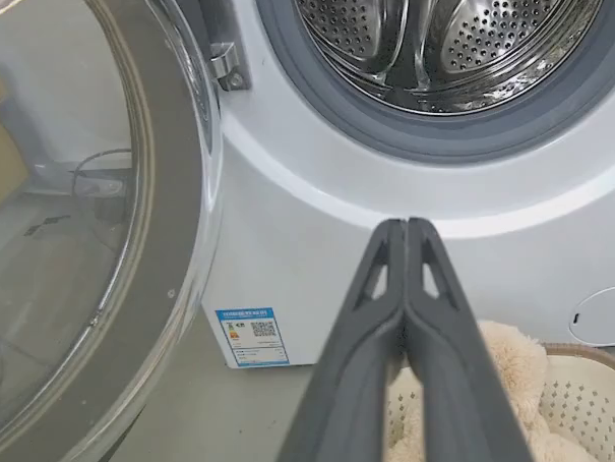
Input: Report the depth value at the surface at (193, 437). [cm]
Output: ~66.3 cm
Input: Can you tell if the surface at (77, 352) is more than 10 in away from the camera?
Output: yes
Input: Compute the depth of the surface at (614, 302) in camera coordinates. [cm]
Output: ~53.1 cm
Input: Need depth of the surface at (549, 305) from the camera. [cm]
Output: ~54.7 cm
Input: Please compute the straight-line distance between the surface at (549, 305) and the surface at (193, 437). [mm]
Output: ~465 mm
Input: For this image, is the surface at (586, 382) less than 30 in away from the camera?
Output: yes
